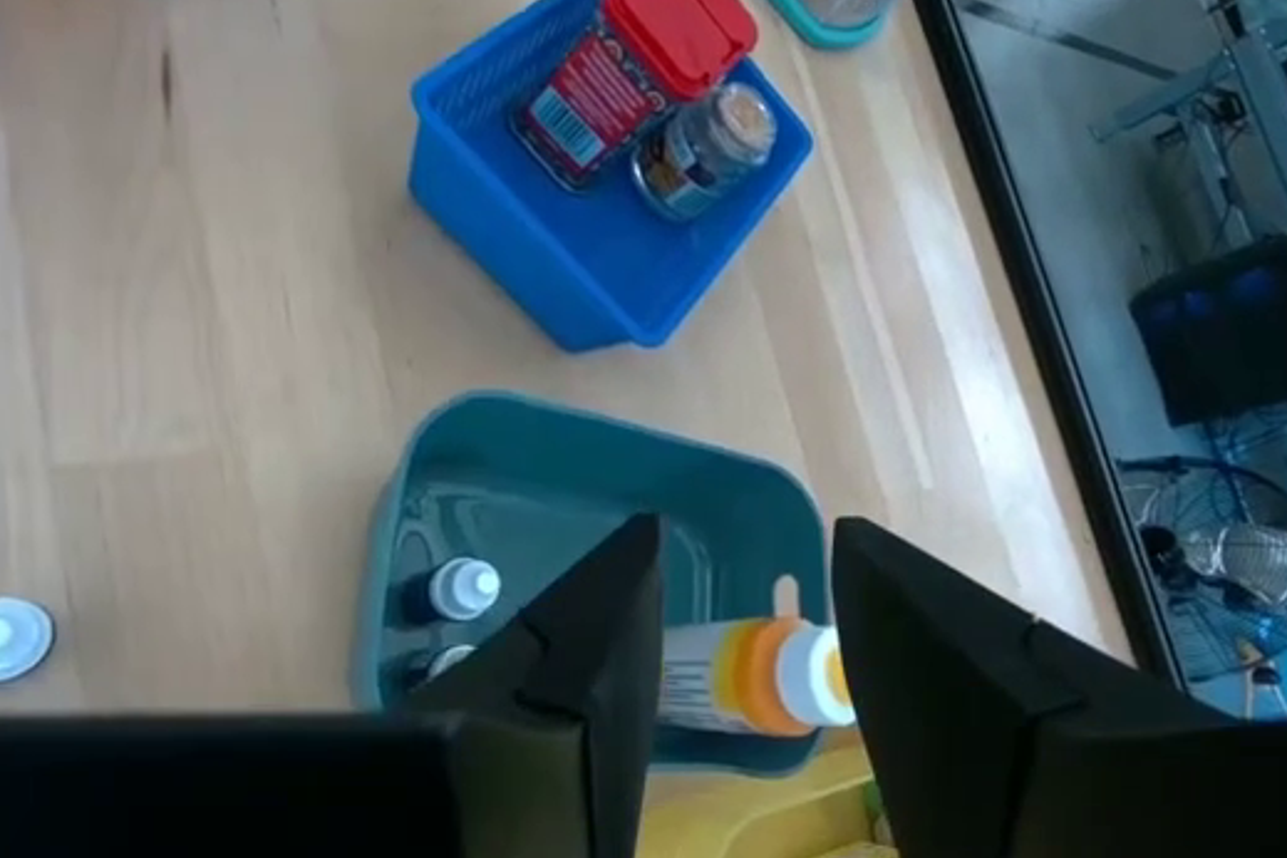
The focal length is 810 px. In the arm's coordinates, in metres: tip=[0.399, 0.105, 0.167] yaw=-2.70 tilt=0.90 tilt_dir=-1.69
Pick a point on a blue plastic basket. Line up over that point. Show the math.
Blue plastic basket: at (531, 236)
Spot straight below the gripper: (400, 647)
Offset right in the picture ≈ 0.014 m
Offset up in the picture ≈ 0.125 m
Picture right, in the arm's axes = (cos(yaw), sin(yaw)) = (cos(-2.70), sin(-2.70)) = (-0.904, -0.427)
Picture up, in the arm's axes = (-sin(yaw), cos(yaw)) = (0.427, -0.904)
Move = offset right × picture right + offset up × picture up = 0.014 × (-0.904, -0.427) + 0.125 × (0.427, -0.904) = (0.041, -0.119) m
New position = tip + move = (0.399, 0.105) + (0.041, -0.119) = (0.440, -0.014) m
Length of the move = √(0.041² + (-0.119)²) = 0.126 m
Lined up already (within 0.02 m)? 0.126 ≥ 0.02, so no
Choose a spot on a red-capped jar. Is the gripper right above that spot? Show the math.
Red-capped jar: at (670, 35)
Spot straight below the gripper: (400, 647)
Offset right in the picture ≈ 0.046 m
Offset up in the picture ≈ 0.203 m
Picture right, in the arm's axes = (cos(yaw), sin(yaw)) = (cos(-2.70), sin(-2.70)) = (-0.904, -0.427)
Picture up, in the arm's axes = (-sin(yaw), cos(yaw)) = (0.427, -0.904)
Move = offset right × picture right + offset up × picture up = 0.046 × (-0.904, -0.427) + 0.203 × (0.427, -0.904) = (0.045, -0.203) m
New position = tip + move = (0.399, 0.105) + (0.045, -0.203) = (0.444, -0.098) m
Length of the move = √(0.045² + (-0.203)²) = 0.208 m
Lined up (within 0.02 m)? 0.208 ≥ 0.02, so no
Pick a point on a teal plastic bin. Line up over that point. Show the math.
Teal plastic bin: at (526, 472)
Spot straight below the gripper: (400, 647)
Offset right in the picture ≈ 0.034 m
Offset up in the picture ≈ 0.059 m
Picture right, in the arm's axes = (cos(yaw), sin(yaw)) = (cos(-2.70), sin(-2.70)) = (-0.904, -0.427)
Picture up, in the arm's axes = (-sin(yaw), cos(yaw)) = (0.427, -0.904)
Move = offset right × picture right + offset up × picture up = 0.034 × (-0.904, -0.427) + 0.059 × (0.427, -0.904) = (-0.006, -0.068) m
New position = tip + move = (0.399, 0.105) + (-0.006, -0.068) = (0.393, 0.037) m
Length of the move = √((-0.006)² + (-0.068)²) = 0.068 m
Lined up already (within 0.02 m)? 0.068 ≥ 0.02, so no
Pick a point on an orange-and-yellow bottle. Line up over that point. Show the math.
Orange-and-yellow bottle: at (752, 670)
Spot straight below the gripper: (400, 647)
Offset right in the picture ≈ 0.088 m
Offset up in the picture ≈ -0.006 m
Picture right, in the arm's axes = (cos(yaw), sin(yaw)) = (cos(-2.70), sin(-2.70)) = (-0.904, -0.427)
Picture up, in the arm's axes = (-sin(yaw), cos(yaw)) = (0.427, -0.904)
Move = offset right × picture right + offset up × picture up = 0.088 × (-0.904, -0.427) + (-0.006) × (0.427, -0.904) = (-0.082, -0.032) m
New position = tip + move = (0.399, 0.105) + (-0.082, -0.032) = (0.317, 0.073) m
Length of the move = √((-0.082)² + (-0.032)²) = 0.088 m
Lined up already (within 0.02 m)? 0.088 ≥ 0.02, so no
